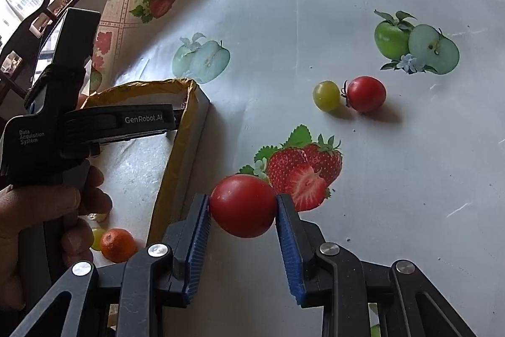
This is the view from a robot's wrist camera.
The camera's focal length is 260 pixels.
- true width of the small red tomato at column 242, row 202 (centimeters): 3.0
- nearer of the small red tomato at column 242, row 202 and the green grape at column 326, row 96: small red tomato
